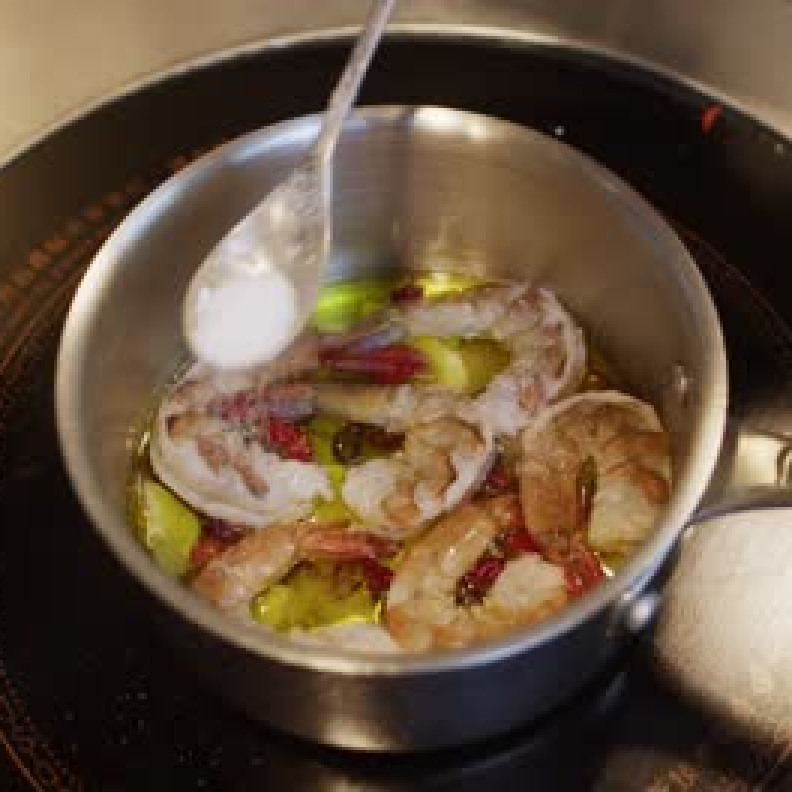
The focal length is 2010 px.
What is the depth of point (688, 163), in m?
0.613
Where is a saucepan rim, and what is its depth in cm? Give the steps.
Pixel: (397, 664)
Opposite edges: (55, 406), (721, 400)
Apparent size = sqrt((721 - 55)^2 + (406 - 400)^2) = 666 px
Actual size: about 16.0 cm
Depth = focal length * actual size / apparent size = 2010 * 16.0 / 666 = 48.3 cm
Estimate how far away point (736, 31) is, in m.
0.644
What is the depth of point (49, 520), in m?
0.540
